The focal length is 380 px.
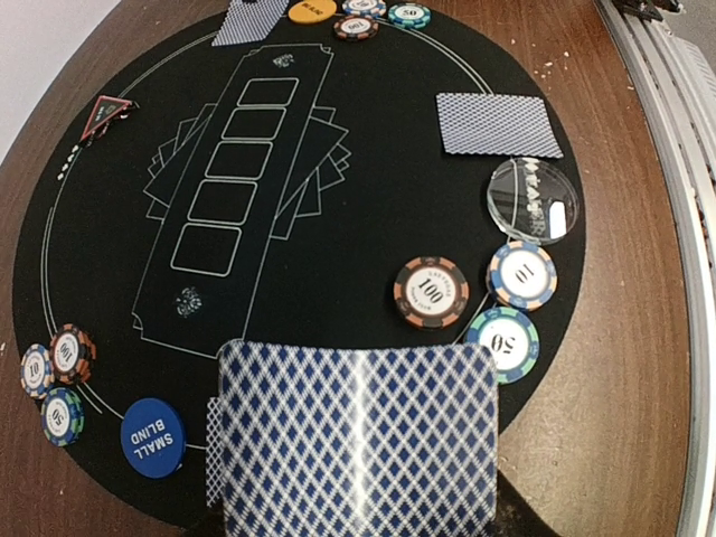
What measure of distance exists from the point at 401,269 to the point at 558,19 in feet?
1.104

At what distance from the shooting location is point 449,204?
0.734 feet

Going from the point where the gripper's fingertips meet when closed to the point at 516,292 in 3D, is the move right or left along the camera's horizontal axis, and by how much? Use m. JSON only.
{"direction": "right", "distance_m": 0.079}

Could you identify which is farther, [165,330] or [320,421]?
[165,330]

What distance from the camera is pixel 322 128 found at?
253 mm

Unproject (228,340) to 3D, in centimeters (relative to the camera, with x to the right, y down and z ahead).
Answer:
(-8.0, 3.5, 20.5)

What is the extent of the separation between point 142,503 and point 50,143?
0.376 metres

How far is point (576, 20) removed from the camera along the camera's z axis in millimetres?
297

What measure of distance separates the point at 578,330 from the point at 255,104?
0.922 feet

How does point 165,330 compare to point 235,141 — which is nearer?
point 165,330

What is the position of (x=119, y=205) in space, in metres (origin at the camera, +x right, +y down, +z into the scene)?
(-0.195, -0.059, 0.247)

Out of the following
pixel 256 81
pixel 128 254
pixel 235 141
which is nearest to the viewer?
pixel 128 254

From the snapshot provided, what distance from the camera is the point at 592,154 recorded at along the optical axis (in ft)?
0.770

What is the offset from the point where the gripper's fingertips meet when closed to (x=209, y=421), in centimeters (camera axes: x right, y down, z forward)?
(-8.9, 2.5, 9.3)

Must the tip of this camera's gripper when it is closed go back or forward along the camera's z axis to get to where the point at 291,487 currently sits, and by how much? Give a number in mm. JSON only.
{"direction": "back", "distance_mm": 37}

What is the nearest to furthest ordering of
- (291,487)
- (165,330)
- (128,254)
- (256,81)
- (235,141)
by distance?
1. (291,487)
2. (165,330)
3. (128,254)
4. (235,141)
5. (256,81)

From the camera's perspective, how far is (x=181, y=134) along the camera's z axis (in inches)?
10.44

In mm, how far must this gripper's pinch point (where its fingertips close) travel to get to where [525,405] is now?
124

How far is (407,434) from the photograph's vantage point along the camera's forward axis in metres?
0.063

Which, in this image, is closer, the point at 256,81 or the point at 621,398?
the point at 621,398

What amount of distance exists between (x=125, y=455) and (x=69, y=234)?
18.7cm

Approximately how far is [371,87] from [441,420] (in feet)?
0.867

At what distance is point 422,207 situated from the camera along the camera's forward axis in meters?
0.225

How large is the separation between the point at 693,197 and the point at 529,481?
250 millimetres

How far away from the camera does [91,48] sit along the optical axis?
1.177 ft

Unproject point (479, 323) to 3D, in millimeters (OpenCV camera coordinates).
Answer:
(58, 23, 189)

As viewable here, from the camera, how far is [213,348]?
0.204m
